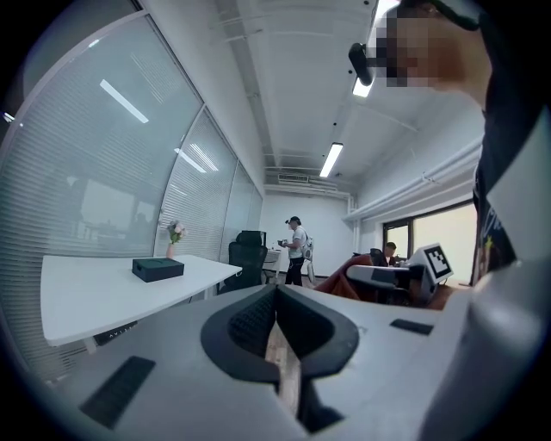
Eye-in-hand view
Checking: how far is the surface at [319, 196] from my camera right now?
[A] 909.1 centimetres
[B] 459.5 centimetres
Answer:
B
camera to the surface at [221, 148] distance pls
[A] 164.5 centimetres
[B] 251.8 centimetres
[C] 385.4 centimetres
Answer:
A
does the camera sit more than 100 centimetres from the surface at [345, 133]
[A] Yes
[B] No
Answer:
A
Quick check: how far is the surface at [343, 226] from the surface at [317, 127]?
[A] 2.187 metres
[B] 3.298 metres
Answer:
B
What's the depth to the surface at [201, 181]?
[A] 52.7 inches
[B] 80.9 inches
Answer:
A
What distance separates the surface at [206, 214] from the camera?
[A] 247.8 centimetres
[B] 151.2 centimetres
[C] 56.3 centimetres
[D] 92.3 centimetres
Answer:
B
